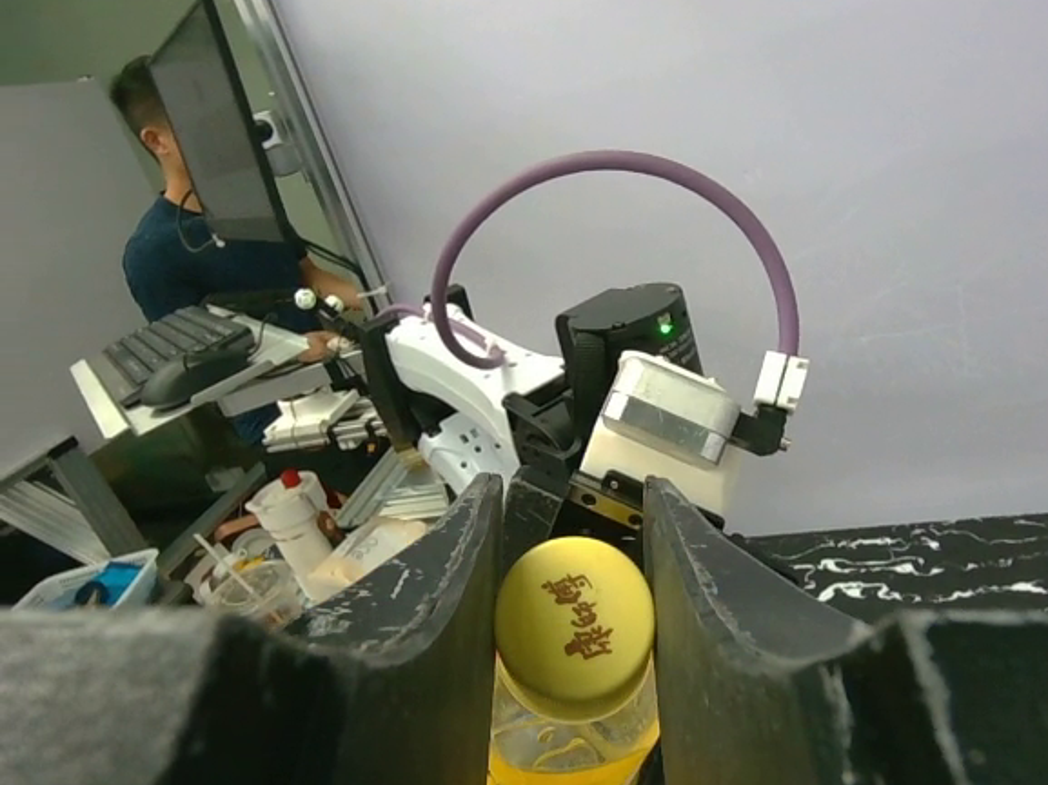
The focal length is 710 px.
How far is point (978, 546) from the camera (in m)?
0.739
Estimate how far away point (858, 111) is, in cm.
66.1
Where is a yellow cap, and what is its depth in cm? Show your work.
Location: (574, 604)
Edge pixels: (573, 538), (573, 720)
Size in the image = 720 - 538 = 182 px
Actual size ~ 3.0 cm
Distance = focal length * actual size / size in the image = 710 * 3.0 / 182 = 11.7 cm
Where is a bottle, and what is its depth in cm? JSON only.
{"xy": [574, 702], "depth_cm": 11.4}
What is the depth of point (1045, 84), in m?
0.618
